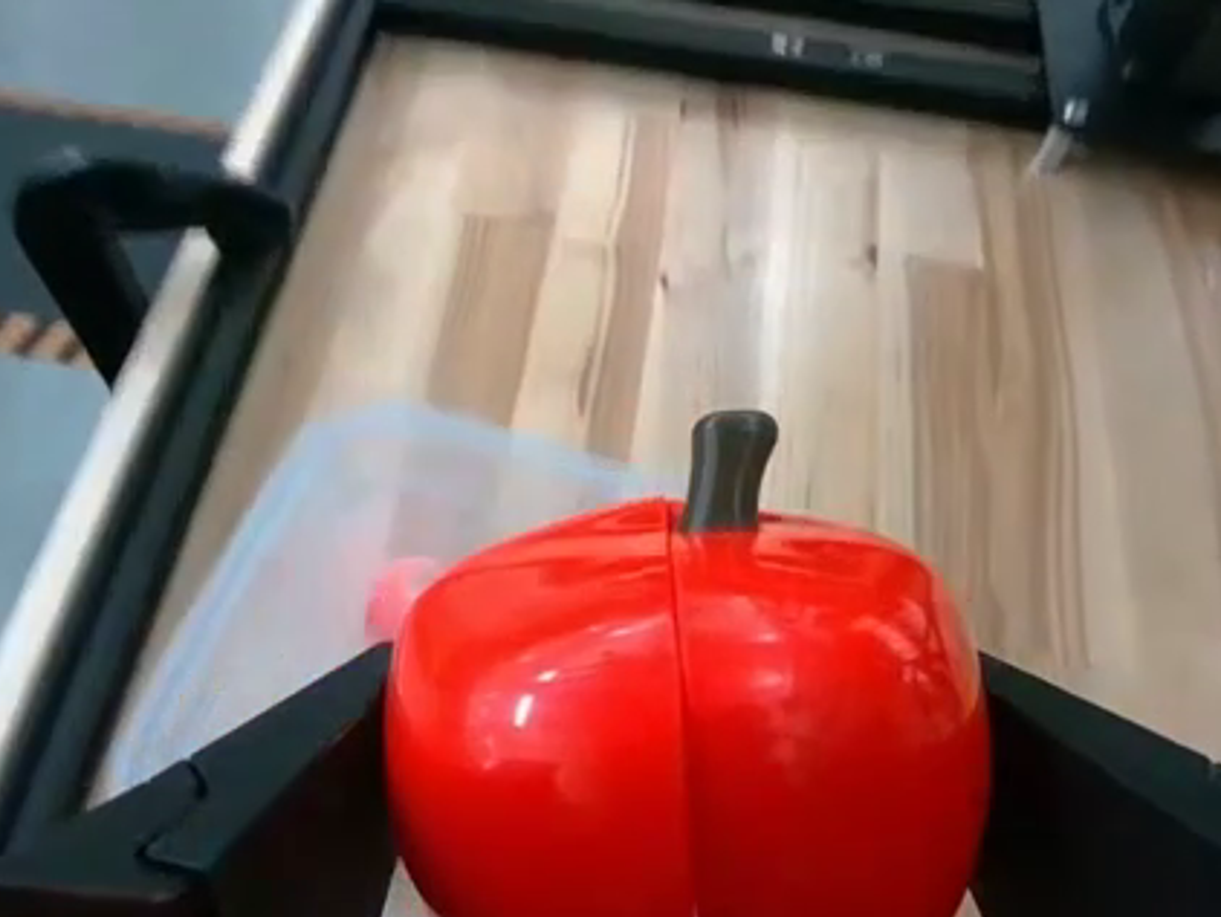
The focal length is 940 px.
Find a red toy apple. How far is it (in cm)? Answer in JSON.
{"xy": [690, 724], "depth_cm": 7.1}
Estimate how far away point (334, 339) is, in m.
0.348
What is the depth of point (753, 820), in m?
0.071
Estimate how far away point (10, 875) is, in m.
0.057
